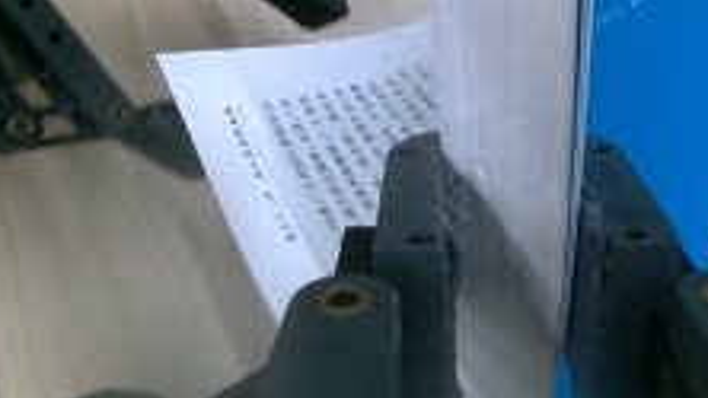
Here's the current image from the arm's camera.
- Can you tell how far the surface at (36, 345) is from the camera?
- About 23.5 cm from the camera.
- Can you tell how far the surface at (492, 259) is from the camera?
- About 9.4 cm from the camera.
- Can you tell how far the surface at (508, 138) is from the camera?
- About 8.6 cm from the camera.
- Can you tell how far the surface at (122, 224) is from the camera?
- About 24.8 cm from the camera.
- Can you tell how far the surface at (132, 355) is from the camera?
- About 23.1 cm from the camera.
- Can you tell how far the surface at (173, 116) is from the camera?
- About 19.7 cm from the camera.
